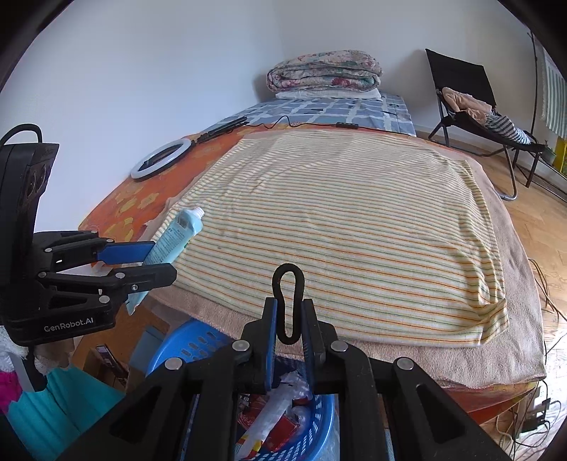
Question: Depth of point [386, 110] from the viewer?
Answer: ~82.4 cm

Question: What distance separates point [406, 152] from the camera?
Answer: ~39.7 cm

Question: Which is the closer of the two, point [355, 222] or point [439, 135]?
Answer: point [355, 222]

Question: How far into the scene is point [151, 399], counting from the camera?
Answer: ~4.6 cm

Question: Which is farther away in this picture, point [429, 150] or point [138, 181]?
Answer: point [138, 181]

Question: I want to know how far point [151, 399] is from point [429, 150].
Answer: ~57.8 cm

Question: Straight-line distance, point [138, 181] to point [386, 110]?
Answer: ~110.4 cm

